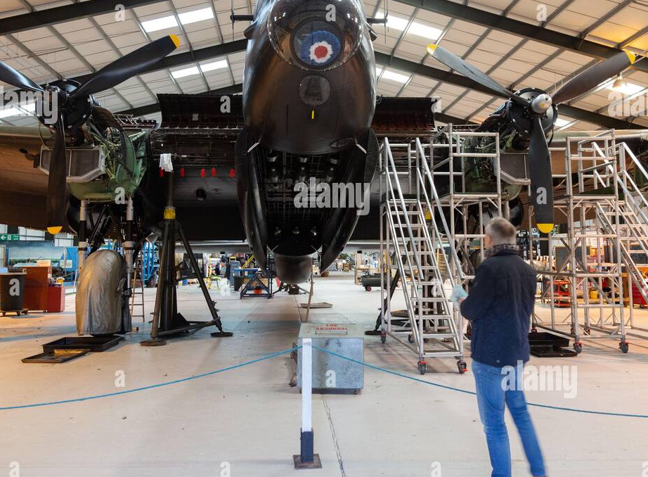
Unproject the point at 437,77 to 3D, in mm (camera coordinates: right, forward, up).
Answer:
(6376, 25497, 9029)

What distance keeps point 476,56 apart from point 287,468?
907 inches

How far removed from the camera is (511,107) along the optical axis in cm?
835

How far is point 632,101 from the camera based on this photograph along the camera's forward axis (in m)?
23.3

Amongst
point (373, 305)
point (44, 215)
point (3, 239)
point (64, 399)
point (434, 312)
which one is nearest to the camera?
point (64, 399)

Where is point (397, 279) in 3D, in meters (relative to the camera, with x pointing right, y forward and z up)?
(1.59, 9.92, -0.88)

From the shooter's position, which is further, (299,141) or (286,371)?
(286,371)

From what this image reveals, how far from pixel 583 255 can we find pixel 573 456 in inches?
240

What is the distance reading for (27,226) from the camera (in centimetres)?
1214

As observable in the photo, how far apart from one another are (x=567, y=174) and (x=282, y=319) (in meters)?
8.67

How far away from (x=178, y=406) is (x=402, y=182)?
22.3ft

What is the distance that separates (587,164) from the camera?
1551cm

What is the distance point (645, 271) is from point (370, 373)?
1865 cm

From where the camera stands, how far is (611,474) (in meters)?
3.53

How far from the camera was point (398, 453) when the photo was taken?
3.97 metres

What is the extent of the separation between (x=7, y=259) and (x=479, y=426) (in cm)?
4926

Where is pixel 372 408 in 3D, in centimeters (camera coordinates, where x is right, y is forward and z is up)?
(56, 530, -194)

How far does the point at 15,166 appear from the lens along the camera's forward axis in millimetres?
10194

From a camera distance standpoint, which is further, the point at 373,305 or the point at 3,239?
the point at 3,239

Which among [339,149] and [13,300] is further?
[13,300]

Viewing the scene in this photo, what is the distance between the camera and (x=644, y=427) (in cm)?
460

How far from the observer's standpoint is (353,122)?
5748mm

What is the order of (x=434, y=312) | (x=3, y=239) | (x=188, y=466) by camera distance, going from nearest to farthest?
(x=188, y=466)
(x=434, y=312)
(x=3, y=239)
